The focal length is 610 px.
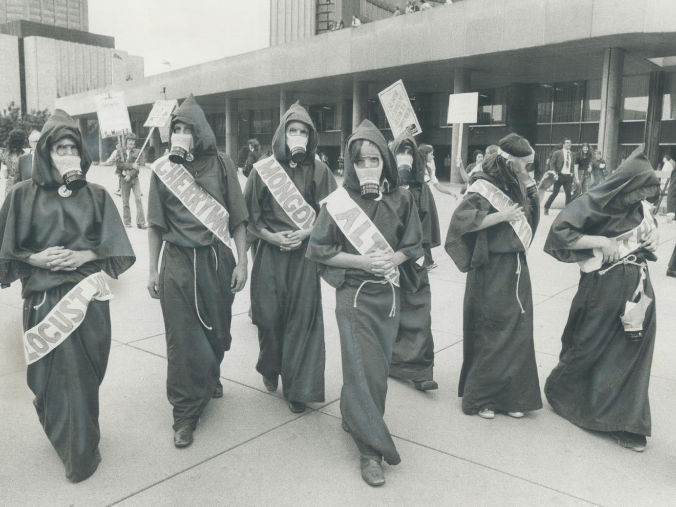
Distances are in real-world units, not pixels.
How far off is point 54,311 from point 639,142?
27985 mm

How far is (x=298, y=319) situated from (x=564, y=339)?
5.74ft

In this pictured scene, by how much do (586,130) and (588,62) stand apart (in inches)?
218

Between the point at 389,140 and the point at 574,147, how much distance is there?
9283 millimetres

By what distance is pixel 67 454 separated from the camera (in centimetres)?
316

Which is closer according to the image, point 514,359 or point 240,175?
point 514,359

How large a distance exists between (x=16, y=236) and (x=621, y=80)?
72.0ft

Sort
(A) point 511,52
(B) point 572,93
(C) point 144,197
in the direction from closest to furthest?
1. (C) point 144,197
2. (A) point 511,52
3. (B) point 572,93

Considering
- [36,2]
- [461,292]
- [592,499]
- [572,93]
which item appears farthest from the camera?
[572,93]

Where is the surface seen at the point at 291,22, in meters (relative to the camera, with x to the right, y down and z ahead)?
(-2.94, -14.57, 38.49)

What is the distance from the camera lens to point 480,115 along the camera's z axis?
1249 inches

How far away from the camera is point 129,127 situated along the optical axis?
435 inches

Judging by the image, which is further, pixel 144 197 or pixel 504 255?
pixel 144 197

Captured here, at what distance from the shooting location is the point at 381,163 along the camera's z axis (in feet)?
11.0

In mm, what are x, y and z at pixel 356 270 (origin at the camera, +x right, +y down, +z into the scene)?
(104, 96, 3385)

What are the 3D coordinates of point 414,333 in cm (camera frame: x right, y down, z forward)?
(57, 60, 458)

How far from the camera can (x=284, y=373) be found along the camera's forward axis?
13.5 feet

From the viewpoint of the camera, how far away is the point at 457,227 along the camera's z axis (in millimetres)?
3937

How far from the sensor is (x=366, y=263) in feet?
10.7

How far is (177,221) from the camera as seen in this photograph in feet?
12.4

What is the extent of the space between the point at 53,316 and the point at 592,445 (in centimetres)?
310

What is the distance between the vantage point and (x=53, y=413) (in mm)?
3205

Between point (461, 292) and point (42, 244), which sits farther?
point (461, 292)
